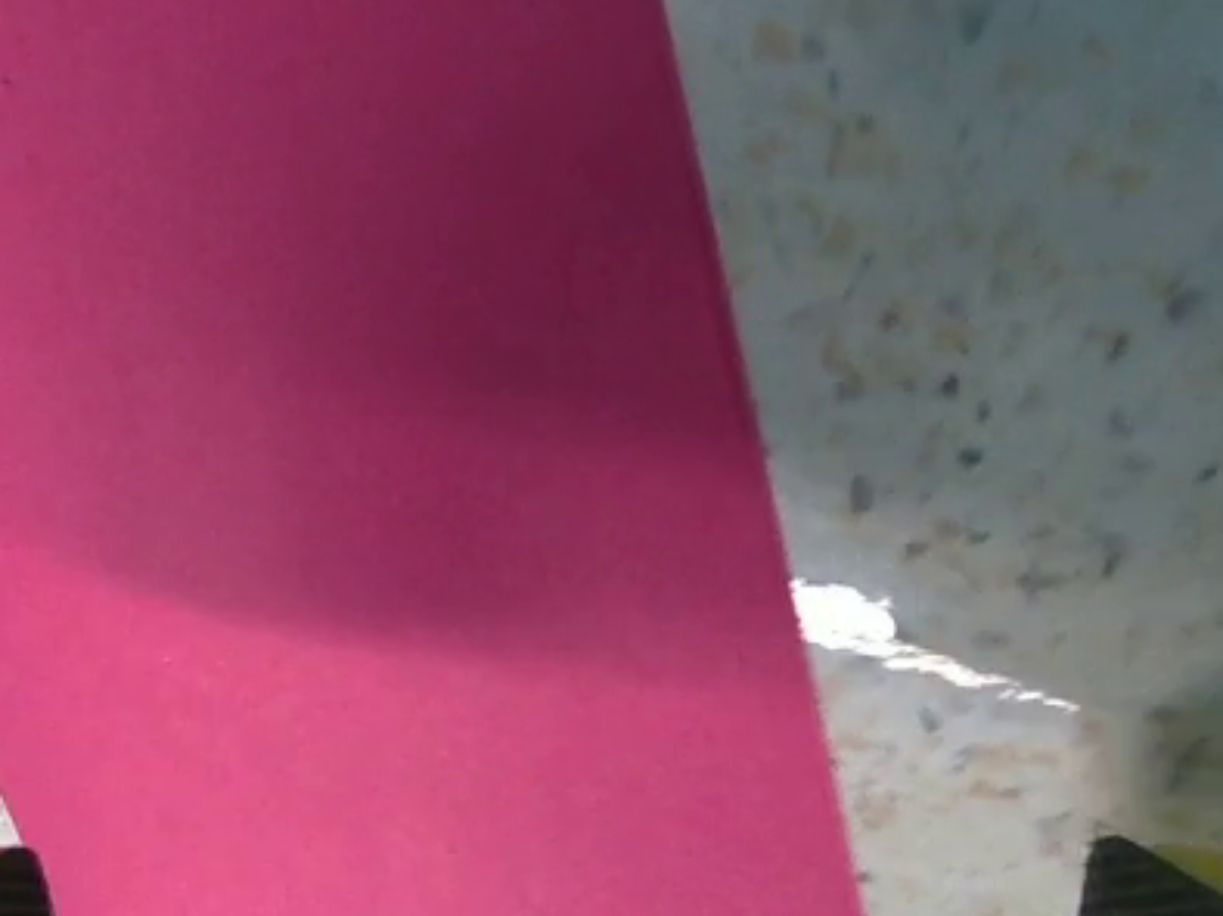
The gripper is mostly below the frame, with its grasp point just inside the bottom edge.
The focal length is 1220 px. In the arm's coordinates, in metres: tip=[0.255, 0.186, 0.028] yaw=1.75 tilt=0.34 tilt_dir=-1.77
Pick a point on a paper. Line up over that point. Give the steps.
Paper: at (271, 321)
Going straight down, the gripper lands at: (642, 752)
Gap right in the image ≈ -0.036 m
Gap up in the image ≈ 0.039 m
Image right, in the arm's axes = (cos(yaw), sin(yaw)) = (cos(1.75), sin(1.75)) = (-0.178, 0.984)
Image up, in the arm's axes = (-sin(yaw), cos(yaw)) = (-0.984, -0.178)
Move = gap right × image right + gap up × image up = -0.036 × (-0.178, 0.984) + 0.039 × (-0.984, -0.178) = (-0.032, -0.042) m
Goal = tip + move = (0.255, 0.186) + (-0.032, -0.042) = (0.223, 0.144) m
Length of the move = √((-0.032)² + (-0.042)²) = 0.053 m
Lined up already (within 0.02 m)? 0.053 ≥ 0.02, so no
